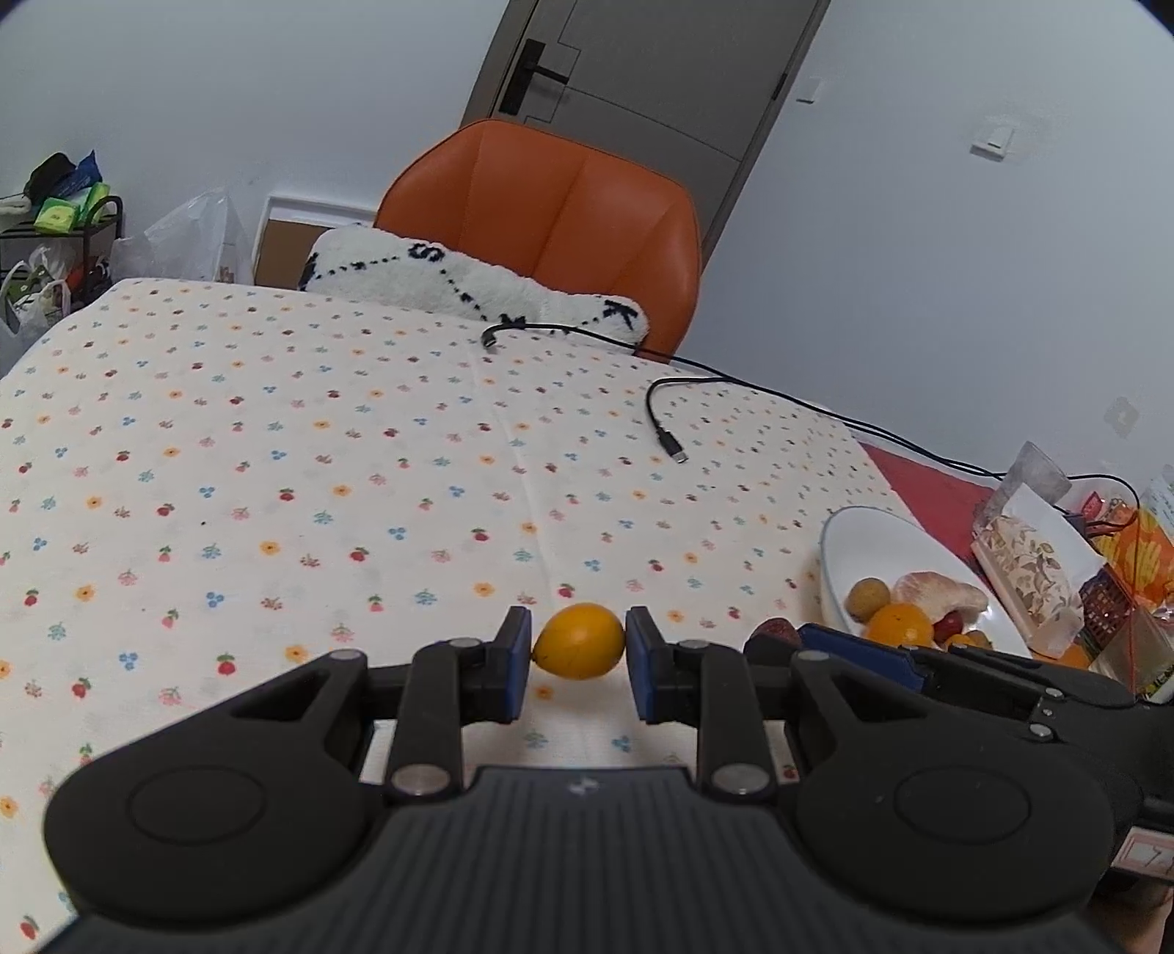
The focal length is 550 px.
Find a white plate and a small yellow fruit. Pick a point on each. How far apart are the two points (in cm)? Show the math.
White plate: at (862, 541), depth ≈ 31.9 cm
Small yellow fruit: at (580, 643), depth ≈ 14.8 cm
Difference in the image plane ≈ 18.1 cm
Depth difference = 31.9 - 14.8 = 17.1 cm
Straight-line distance = √(difference in the image plane² + depth difference²) = √(18.1² + 17.1²) = 24.9 cm
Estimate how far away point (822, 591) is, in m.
0.25
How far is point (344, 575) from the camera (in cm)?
19.7
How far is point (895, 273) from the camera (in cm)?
100.6
